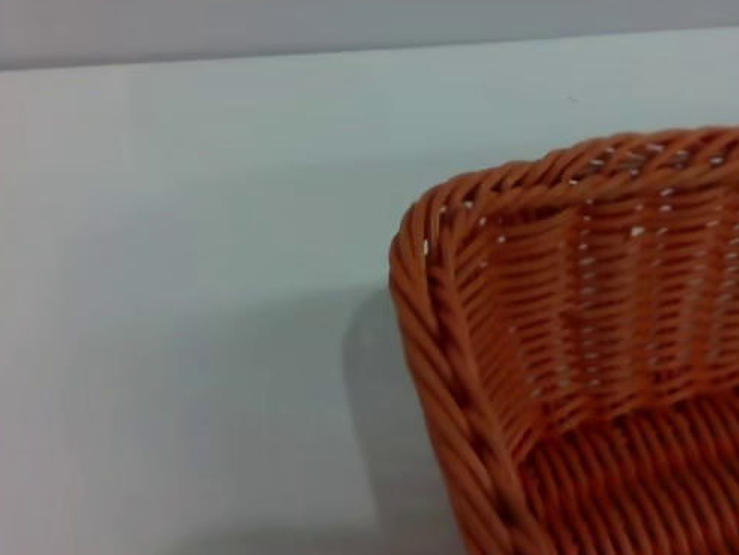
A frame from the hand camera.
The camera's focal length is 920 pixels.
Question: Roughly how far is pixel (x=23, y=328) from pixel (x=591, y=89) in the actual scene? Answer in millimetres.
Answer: Roughly 322 millimetres.

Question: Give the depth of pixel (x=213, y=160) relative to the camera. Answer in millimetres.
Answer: Roughly 458 millimetres.

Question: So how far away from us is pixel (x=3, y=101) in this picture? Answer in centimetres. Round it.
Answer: Roughly 48 centimetres.

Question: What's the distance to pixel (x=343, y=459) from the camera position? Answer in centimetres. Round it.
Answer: Roughly 35 centimetres.

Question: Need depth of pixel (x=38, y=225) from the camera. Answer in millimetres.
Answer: Roughly 421 millimetres.

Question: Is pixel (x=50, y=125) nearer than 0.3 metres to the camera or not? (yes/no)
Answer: No.

